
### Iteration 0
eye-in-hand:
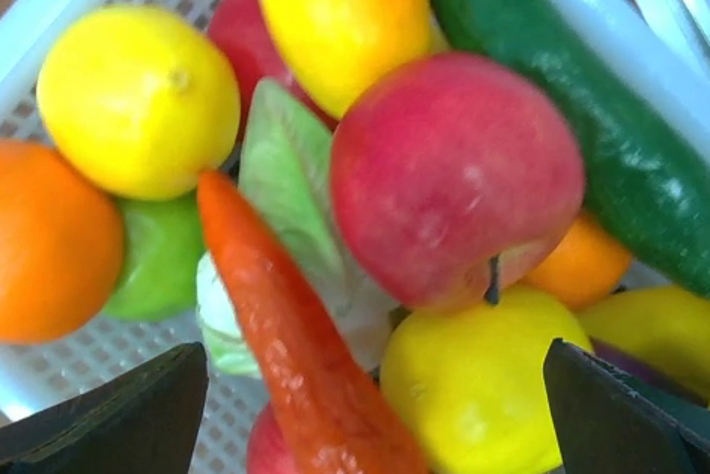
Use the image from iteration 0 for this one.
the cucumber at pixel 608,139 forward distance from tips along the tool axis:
8 cm
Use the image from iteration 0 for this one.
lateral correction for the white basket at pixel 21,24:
left

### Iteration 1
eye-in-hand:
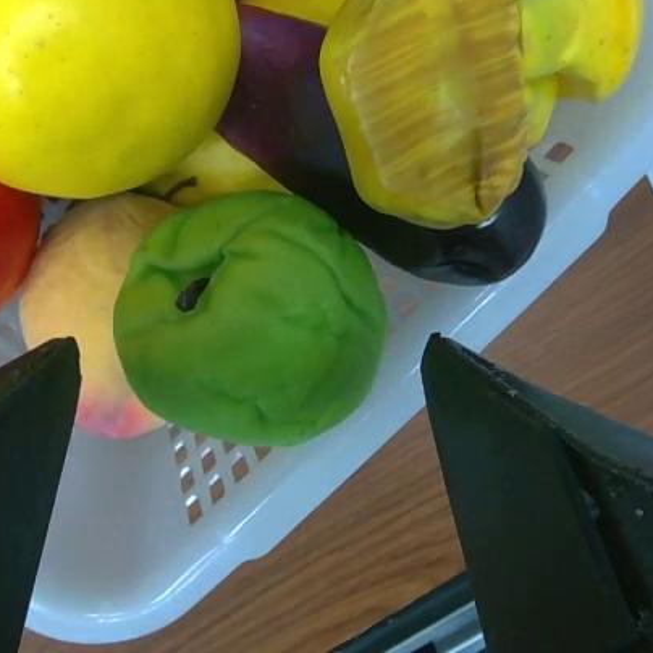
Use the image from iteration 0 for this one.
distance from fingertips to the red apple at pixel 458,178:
5 cm
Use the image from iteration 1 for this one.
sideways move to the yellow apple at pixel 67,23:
left: 4 cm
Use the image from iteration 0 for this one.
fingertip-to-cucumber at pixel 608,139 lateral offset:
right: 8 cm
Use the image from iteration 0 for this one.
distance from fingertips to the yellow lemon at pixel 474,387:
6 cm
